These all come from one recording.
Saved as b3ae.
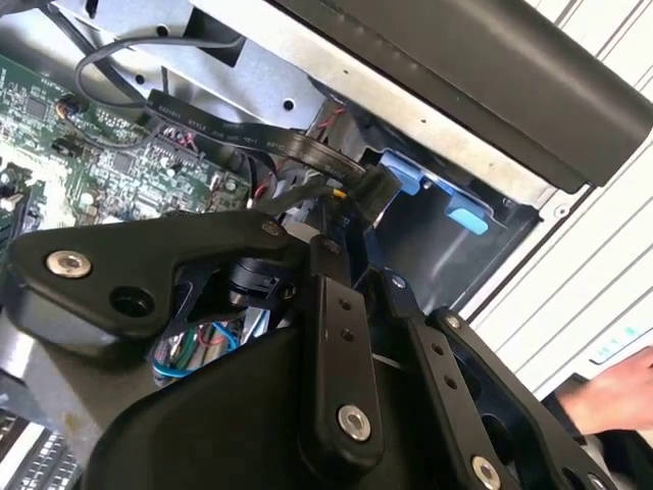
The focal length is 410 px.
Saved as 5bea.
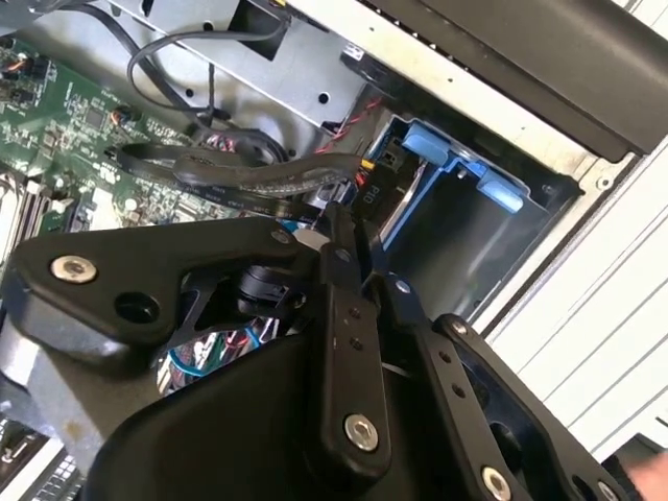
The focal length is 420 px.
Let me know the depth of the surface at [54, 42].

280 millimeters

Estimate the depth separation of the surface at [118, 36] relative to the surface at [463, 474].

200 millimeters

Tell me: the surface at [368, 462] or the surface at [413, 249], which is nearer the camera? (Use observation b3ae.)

the surface at [368, 462]

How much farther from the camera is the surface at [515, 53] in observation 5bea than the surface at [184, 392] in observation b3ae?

55 millimeters

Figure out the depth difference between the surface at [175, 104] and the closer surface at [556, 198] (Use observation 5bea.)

140 millimeters

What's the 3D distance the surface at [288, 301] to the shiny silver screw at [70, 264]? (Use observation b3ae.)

58 millimeters

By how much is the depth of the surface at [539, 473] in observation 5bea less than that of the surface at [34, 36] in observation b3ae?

167 millimeters

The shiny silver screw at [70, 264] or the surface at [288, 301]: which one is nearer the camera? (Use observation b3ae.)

the shiny silver screw at [70, 264]

